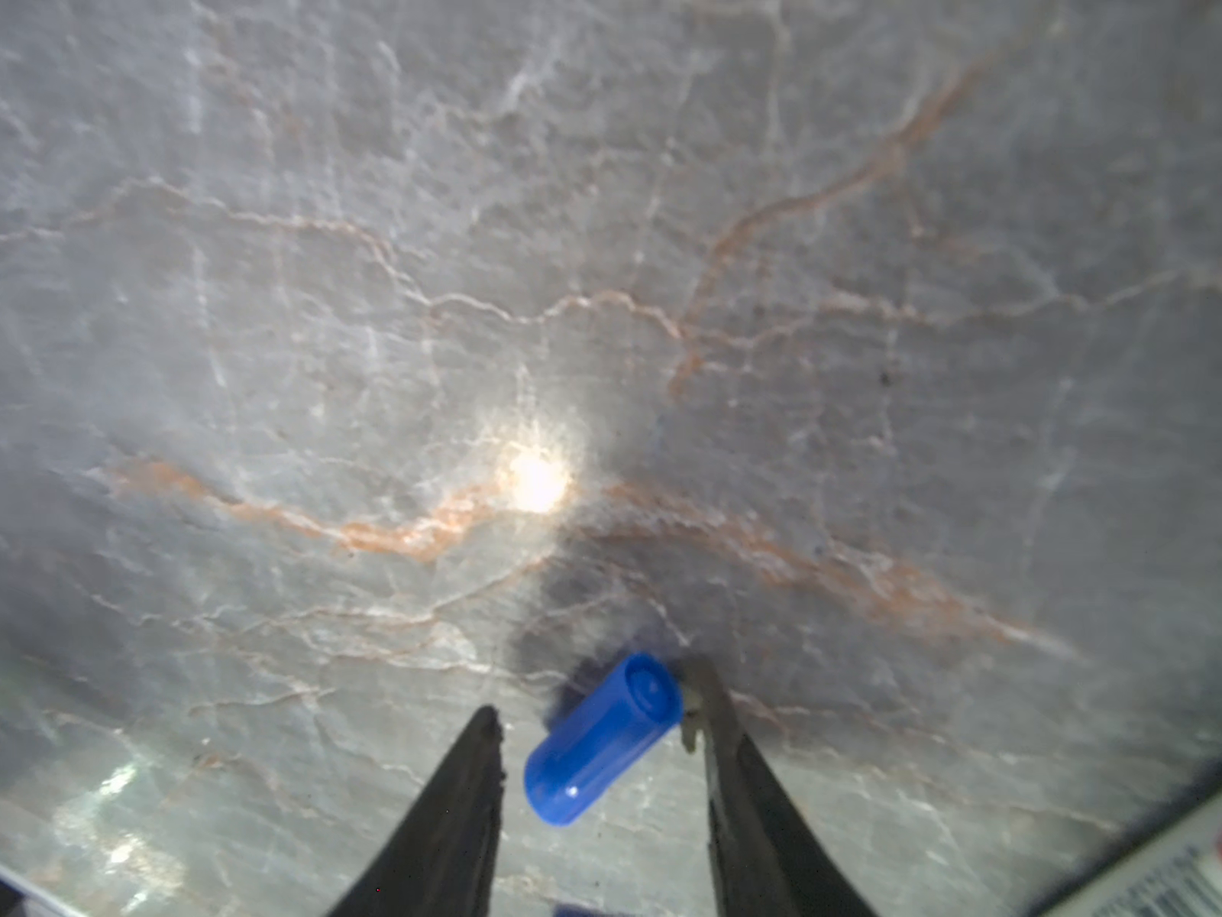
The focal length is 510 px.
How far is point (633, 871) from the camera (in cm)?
11.8
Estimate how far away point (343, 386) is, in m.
0.09
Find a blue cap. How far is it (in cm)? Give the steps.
Position in the image: (632, 708)
Edges: (531, 805), (670, 673)
Size in pixels = sqrt((670 - 531)^2 + (805 - 673)^2) = 192 px
Real size ≈ 3.5 cm
Distance = focal length * real size / size in pixels = 510 * 3.5 / 192 = 9.3 cm
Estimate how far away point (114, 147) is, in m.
0.08
